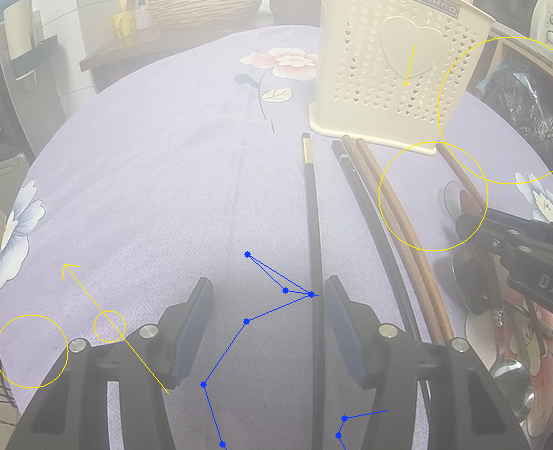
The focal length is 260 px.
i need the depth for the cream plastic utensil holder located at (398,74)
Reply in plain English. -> The depth is 15.8 cm.
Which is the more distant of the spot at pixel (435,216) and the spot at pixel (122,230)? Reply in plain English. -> The spot at pixel (435,216) is more distant.
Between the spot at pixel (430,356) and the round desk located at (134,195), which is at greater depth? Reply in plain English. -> That's the round desk located at (134,195).
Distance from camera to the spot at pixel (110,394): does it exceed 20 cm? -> no
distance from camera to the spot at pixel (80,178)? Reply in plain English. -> Somewhere near 16.6 cm.
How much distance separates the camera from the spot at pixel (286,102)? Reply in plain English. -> About 24.5 cm.
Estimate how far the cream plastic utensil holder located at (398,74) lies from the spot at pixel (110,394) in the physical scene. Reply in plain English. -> Around 27.6 cm.
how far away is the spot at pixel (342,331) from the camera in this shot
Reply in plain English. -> The depth is 8.9 cm.
